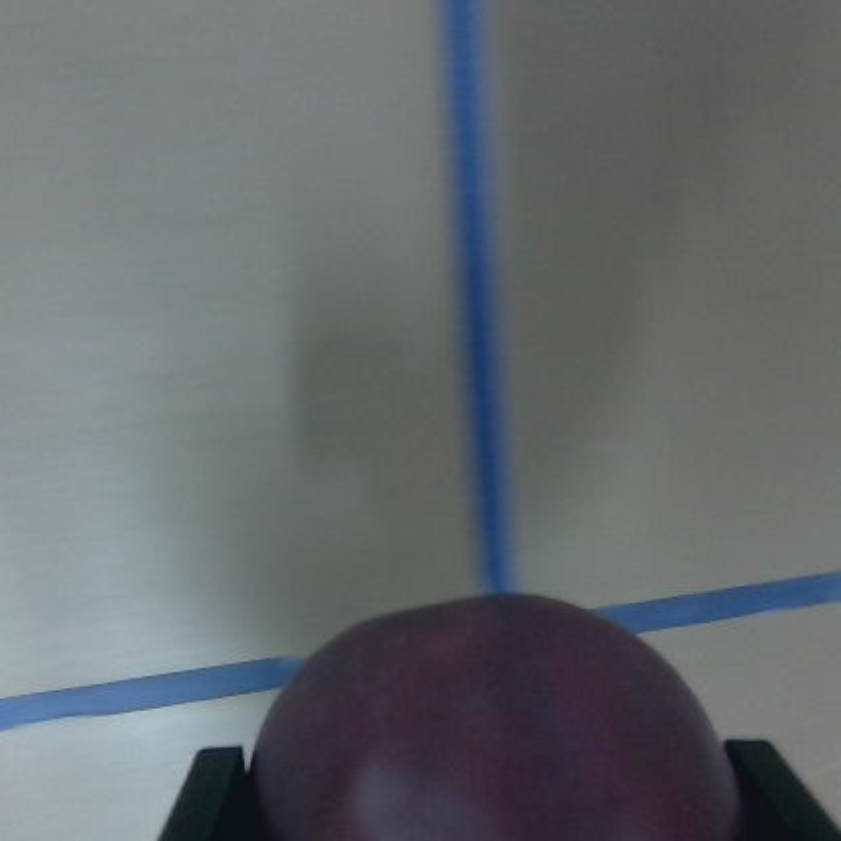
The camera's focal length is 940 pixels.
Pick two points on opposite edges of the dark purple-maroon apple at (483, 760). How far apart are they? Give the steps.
Physical size ≈ 6.8 cm
Edges: (255, 760), (725, 760)
Size in pixels = 725 - 255 = 470 px
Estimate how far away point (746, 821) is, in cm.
13.7
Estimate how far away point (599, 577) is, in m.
0.28
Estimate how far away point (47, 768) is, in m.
0.27
